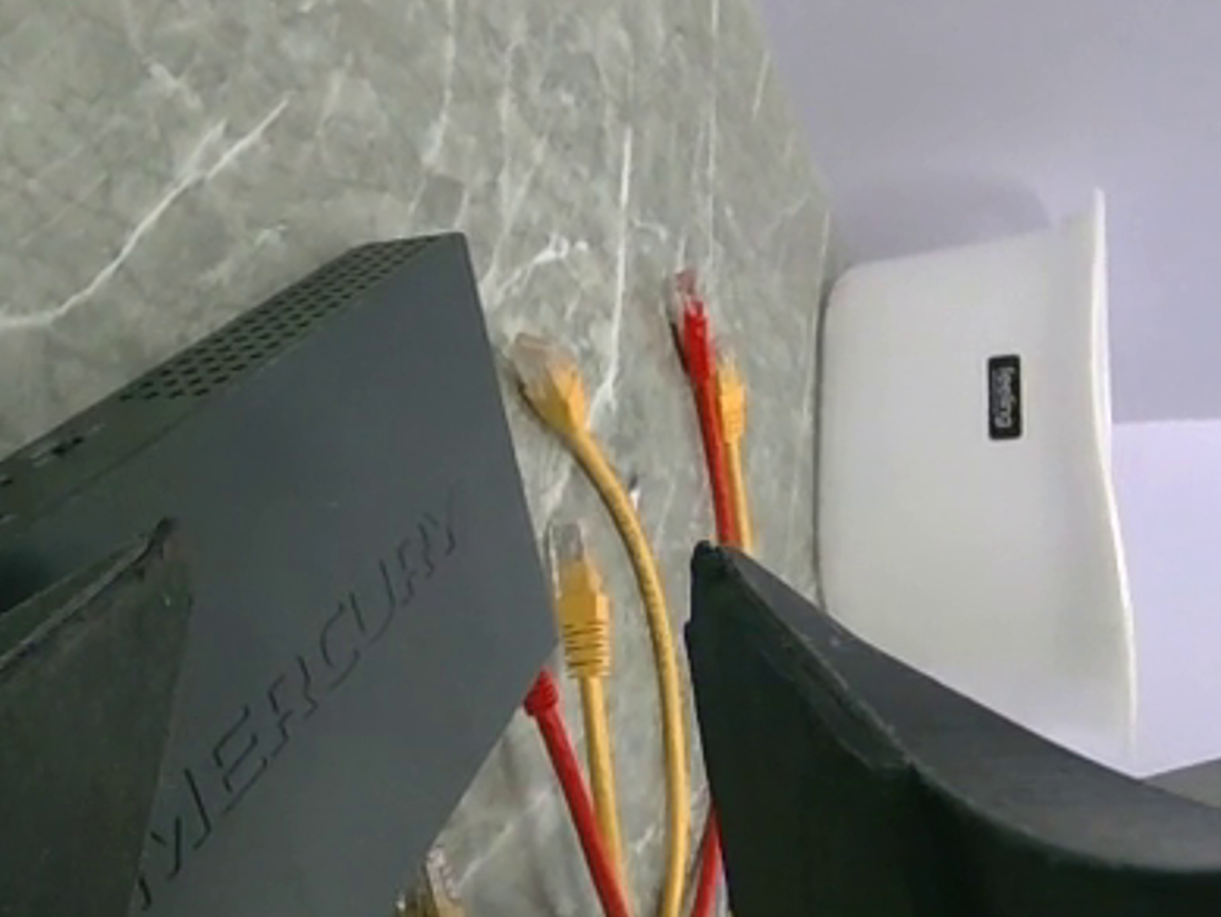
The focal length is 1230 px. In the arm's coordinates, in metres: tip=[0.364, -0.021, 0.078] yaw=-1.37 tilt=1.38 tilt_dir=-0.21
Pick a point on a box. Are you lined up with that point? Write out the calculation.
Box: pixel (271, 475)
Spot straight below the gripper: (30, 582)
Offset right in the picture ≈ 0.022 m
Offset up in the picture ≈ 0.018 m
Picture right, in the arm's axes = (cos(yaw), sin(yaw)) = (cos(-1.37), sin(-1.37)) = (0.199, -0.980)
Picture up, in the arm's axes = (-sin(yaw), cos(yaw)) = (0.980, 0.199)
Move = offset right × picture right + offset up × picture up = 0.022 × (0.199, -0.980) + 0.018 × (0.980, 0.199) = (0.022, -0.018) m
New position = tip + move = (0.364, -0.021) + (0.022, -0.018) = (0.386, -0.039) m
Length of the move = √(0.022² + (-0.018)²) = 0.028 m
Lined up (within 0.02 m)? 0.028 ≥ 0.02, so no
